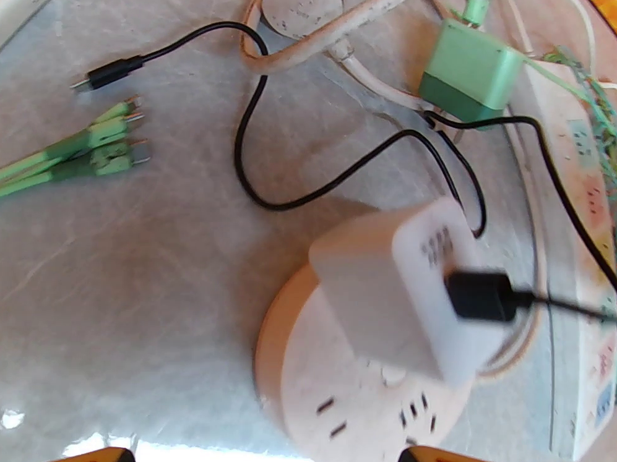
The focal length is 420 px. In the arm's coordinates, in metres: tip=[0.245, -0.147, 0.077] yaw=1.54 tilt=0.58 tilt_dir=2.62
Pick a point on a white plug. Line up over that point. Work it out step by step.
White plug: at (389, 290)
Spot straight below the gripper: (180, 376)
Gap right in the image ≈ 0.043 m
Gap up in the image ≈ 0.037 m
Image right, in the arm's axes = (cos(yaw), sin(yaw)) = (cos(1.54), sin(1.54)) = (0.031, 1.000)
Image up, in the arm's axes = (-sin(yaw), cos(yaw)) = (-1.000, 0.031)
Move = gap right × image right + gap up × image up = 0.043 × (0.031, 1.000) + 0.037 × (-1.000, 0.031) = (-0.036, 0.044) m
Goal = tip + move = (0.245, -0.147) + (-0.036, 0.044) = (0.209, -0.103) m
Distance to move = √((-0.036)² + 0.044²) = 0.057 m
Lined up to begin with (within 0.02 m)? 0.057 ≥ 0.02, so no
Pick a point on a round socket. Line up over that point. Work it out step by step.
Round socket: at (358, 414)
Spot straight below the gripper: (180, 376)
Gap right in the image ≈ 0.063 m
Gap up in the image ≈ -0.014 m
Image right, in the arm's axes = (cos(yaw), sin(yaw)) = (cos(1.54), sin(1.54)) = (0.031, 1.000)
Image up, in the arm's axes = (-sin(yaw), cos(yaw)) = (-1.000, 0.031)
Move = gap right × image right + gap up × image up = 0.063 × (0.031, 1.000) + (-0.014) × (-1.000, 0.031) = (0.016, 0.063) m
Goal = tip + move = (0.245, -0.147) + (0.016, 0.063) = (0.261, -0.084) m
Distance to move = √(0.016² + 0.063²) = 0.065 m
Lined up to begin with (within 0.02 m)? 0.065 ≥ 0.02, so no
